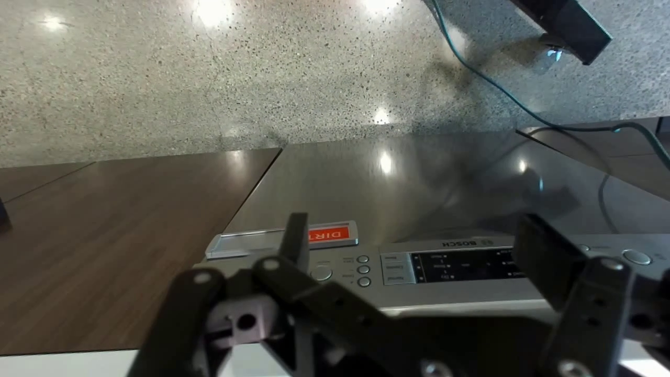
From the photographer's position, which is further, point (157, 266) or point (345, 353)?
point (157, 266)

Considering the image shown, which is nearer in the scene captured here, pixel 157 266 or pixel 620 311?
pixel 620 311

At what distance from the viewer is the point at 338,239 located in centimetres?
44.2

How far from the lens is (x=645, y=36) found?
3.197 feet

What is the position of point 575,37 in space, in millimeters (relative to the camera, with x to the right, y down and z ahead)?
(538, -342, 867)

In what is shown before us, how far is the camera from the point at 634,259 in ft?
1.171

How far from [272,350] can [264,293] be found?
1.8cm

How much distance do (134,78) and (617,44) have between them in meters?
1.283

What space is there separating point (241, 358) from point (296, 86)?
0.845 metres

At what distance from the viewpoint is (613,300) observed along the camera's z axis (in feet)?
0.302

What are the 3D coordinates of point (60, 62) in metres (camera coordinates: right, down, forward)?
(-0.759, -0.350, 1.057)

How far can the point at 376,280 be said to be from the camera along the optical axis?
0.359 m

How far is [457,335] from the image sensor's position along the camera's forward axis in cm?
8.9

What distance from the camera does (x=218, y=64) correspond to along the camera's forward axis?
3.412 feet

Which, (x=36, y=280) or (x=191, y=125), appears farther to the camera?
(x=191, y=125)

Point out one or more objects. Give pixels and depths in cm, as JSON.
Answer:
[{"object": "display", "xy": [465, 266], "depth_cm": 36.6}]

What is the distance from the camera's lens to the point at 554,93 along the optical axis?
1028 mm

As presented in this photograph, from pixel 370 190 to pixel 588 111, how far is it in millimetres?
777
